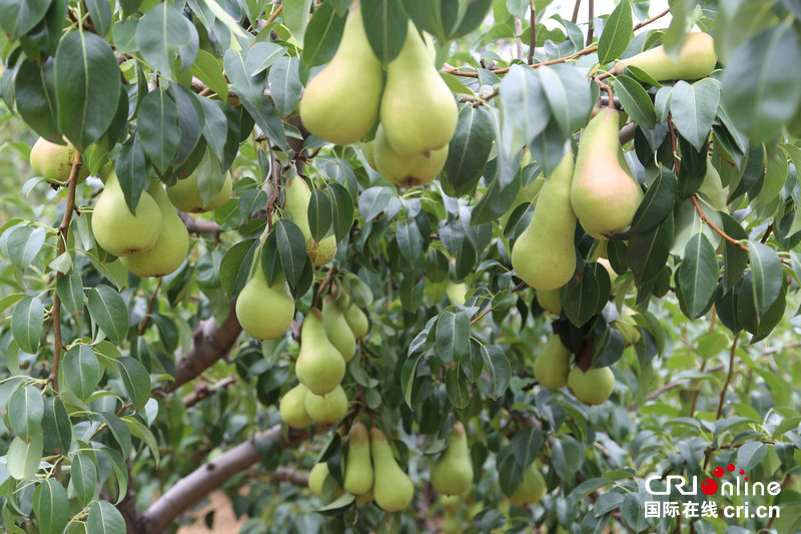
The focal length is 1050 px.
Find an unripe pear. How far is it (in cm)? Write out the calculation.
Pixel: (549, 234)
Edge pixels: (538, 289), (568, 150)
Apparent size = sqrt((568 - 538)^2 + (289 - 150)^2) = 142 px
Real size: about 12.3 cm
Distance from the camera = focal length * real size / apparent size = 1050 * 12.3 / 142 = 91.0 cm
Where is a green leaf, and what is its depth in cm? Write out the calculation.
Pixel: (85, 87)
Edge pixels: (85, 32), (85, 148)
Apparent size = 148 - 32 = 116 px
Real size: about 8.7 cm
Distance from the camera = focal length * real size / apparent size = 1050 * 8.7 / 116 = 78.8 cm
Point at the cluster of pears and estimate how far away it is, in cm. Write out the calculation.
Pixel: (368, 471)
Edge pixels: (317, 463), (414, 494)
Apparent size = sqrt((414 - 317)^2 + (494 - 463)^2) = 102 px
Real size: about 13.6 cm
Distance from the camera = focal length * real size / apparent size = 1050 * 13.6 / 102 = 140.0 cm
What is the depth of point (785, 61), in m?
0.64
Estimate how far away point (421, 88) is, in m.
0.77
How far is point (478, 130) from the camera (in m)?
0.86
